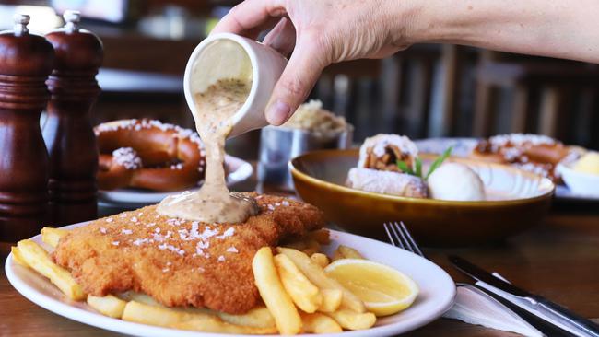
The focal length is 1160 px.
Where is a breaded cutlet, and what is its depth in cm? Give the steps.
Pixel: (182, 254)
Opposite edges: (58, 263), (323, 223)
Apparent size = √((323 − 58)² + (263 − 223)²) = 268 px
Actual size ≈ 17.5 cm
Depth = focal length × actual size ÷ apparent size = 1160 × 17.5 ÷ 268 = 75.7 cm
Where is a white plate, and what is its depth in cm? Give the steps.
Pixel: (151, 196)
Opposite edges: (99, 202), (252, 168)
Apparent size = √((252 − 99)² + (202 − 168)²) = 157 px
Actual size ≈ 13.5 cm
Depth = focal length × actual size ÷ apparent size = 1160 × 13.5 ÷ 157 = 99.7 cm
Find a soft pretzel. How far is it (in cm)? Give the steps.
Pixel: (148, 156)
Opposite edges: (99, 151), (204, 161)
Apparent size = √((204 − 99)² + (161 − 151)²) = 105 px
Actual size ≈ 10.0 cm
Depth = focal length × actual size ÷ apparent size = 1160 × 10.0 ÷ 105 = 110.5 cm
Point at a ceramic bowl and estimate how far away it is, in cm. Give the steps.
Pixel: (424, 214)
Opposite edges: (297, 190), (546, 214)
Apparent size = √((546 − 297)² + (214 − 190)²) = 250 px
Actual size ≈ 20.6 cm
Depth = focal length × actual size ÷ apparent size = 1160 × 20.6 ÷ 250 = 95.6 cm
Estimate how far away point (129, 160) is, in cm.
103.9
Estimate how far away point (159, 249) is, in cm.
75.6
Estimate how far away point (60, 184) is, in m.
0.923
